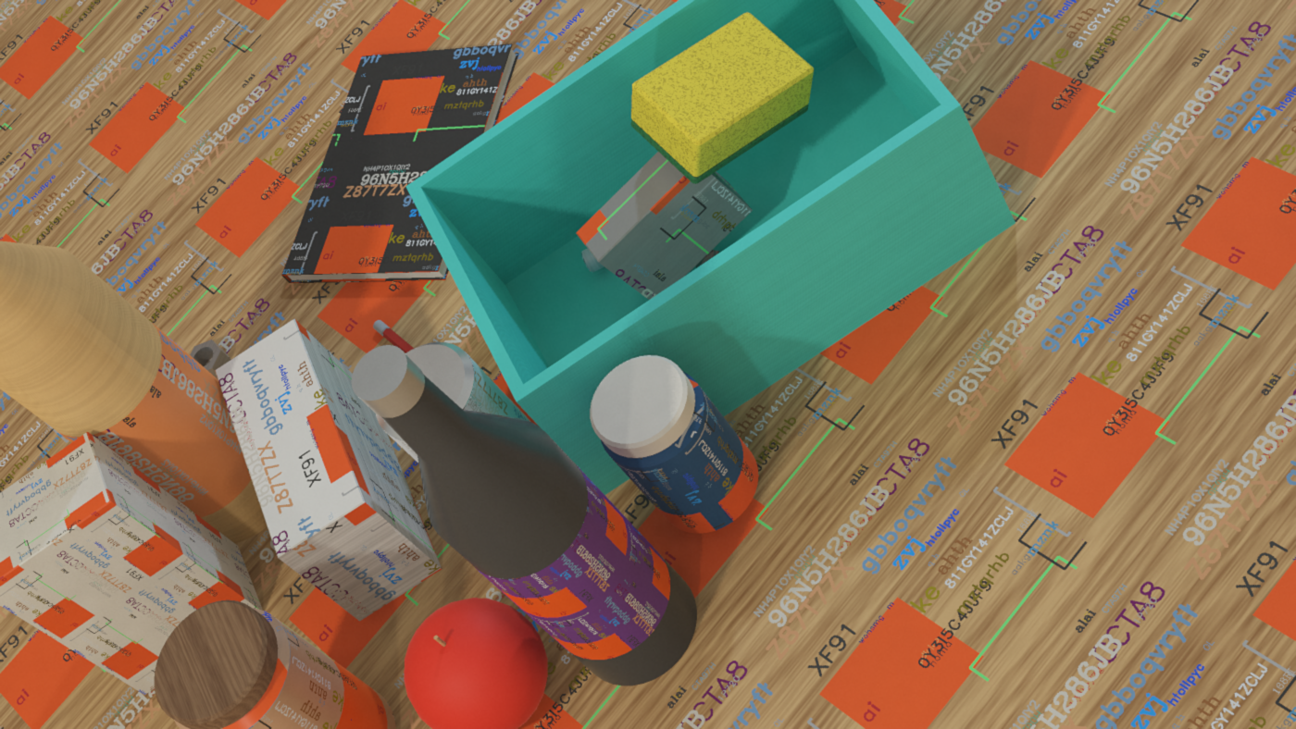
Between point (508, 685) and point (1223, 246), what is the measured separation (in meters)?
0.476

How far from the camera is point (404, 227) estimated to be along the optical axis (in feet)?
4.599

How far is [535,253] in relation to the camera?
1338 mm

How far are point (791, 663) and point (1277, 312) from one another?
13.09 inches

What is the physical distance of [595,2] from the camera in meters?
1.456

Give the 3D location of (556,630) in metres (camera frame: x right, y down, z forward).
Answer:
(-0.050, 0.146, 1.094)

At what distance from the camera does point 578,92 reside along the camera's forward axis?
1255 millimetres

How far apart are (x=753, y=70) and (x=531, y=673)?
1.243 feet

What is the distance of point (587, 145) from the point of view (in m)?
1.290

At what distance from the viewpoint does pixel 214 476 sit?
127.7cm

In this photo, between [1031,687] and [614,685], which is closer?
[1031,687]

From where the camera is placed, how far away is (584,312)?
1306mm

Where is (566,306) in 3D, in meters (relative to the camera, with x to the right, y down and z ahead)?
(-0.054, -0.038, 1.315)

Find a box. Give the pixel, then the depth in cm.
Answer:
[110, 560], 119.9 cm

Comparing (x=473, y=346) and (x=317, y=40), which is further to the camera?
(x=317, y=40)

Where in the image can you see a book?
[388,153]

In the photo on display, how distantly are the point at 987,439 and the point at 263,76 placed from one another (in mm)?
708

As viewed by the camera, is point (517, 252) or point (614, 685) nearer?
point (614, 685)

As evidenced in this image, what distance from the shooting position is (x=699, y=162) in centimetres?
117.7
